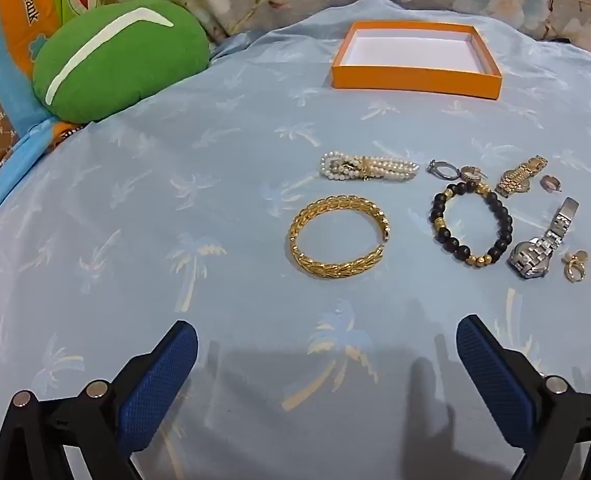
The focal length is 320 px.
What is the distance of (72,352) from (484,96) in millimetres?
451

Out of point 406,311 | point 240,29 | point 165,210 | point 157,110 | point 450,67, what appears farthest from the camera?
point 240,29

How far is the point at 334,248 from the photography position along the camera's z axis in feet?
0.58

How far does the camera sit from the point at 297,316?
0.15m

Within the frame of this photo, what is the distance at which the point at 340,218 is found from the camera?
0.636 feet

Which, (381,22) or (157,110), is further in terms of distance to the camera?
(381,22)

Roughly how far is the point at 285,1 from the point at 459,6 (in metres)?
0.34

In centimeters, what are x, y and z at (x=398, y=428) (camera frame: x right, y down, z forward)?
(3.9, 7.7, 10.6)

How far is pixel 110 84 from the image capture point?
1.384 feet

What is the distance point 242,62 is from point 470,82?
0.34m

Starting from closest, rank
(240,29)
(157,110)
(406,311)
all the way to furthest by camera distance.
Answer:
(406,311) < (157,110) < (240,29)

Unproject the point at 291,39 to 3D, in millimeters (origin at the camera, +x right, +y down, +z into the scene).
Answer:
(-14, -355, 483)

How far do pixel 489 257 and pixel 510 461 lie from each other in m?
0.11

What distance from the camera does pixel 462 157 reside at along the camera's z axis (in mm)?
222

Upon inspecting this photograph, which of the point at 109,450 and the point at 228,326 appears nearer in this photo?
the point at 109,450

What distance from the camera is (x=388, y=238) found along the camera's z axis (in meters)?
0.17

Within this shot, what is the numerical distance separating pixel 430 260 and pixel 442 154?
11.5 cm

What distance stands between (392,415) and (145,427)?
9.3 centimetres

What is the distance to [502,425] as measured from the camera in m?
0.07

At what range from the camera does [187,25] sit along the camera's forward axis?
491 millimetres

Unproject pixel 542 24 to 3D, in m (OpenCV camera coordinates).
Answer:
(0.486, -0.432, 0.373)

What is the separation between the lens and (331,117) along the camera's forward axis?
0.973 ft

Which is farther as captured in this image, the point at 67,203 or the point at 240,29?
the point at 240,29
